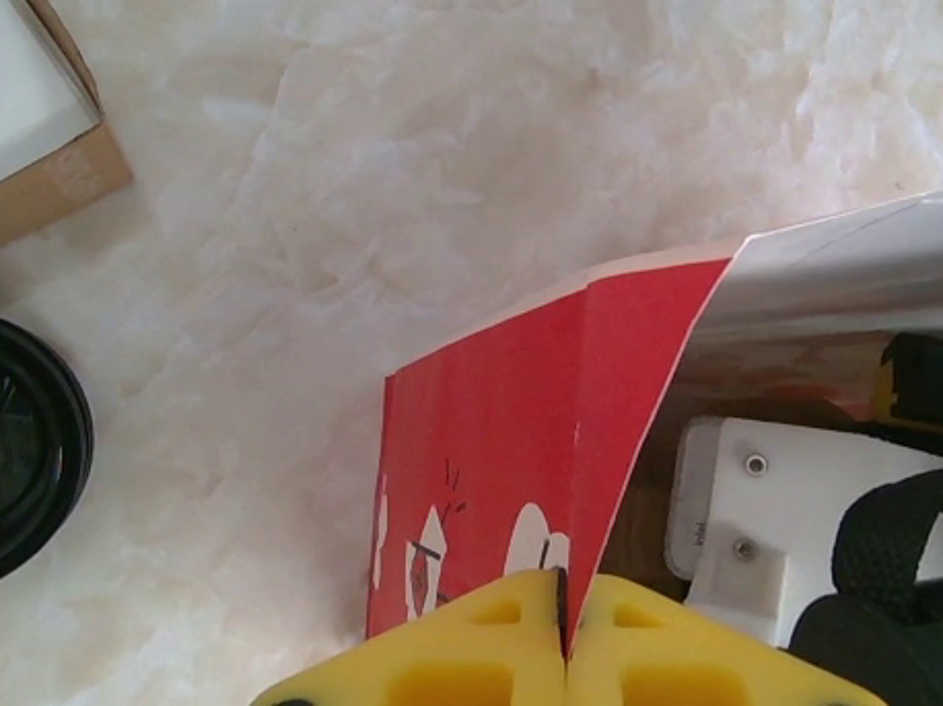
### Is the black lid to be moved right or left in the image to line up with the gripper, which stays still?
right

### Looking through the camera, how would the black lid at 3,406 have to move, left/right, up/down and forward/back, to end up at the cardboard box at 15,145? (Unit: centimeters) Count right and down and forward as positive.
(0.8, -8.3, -0.6)

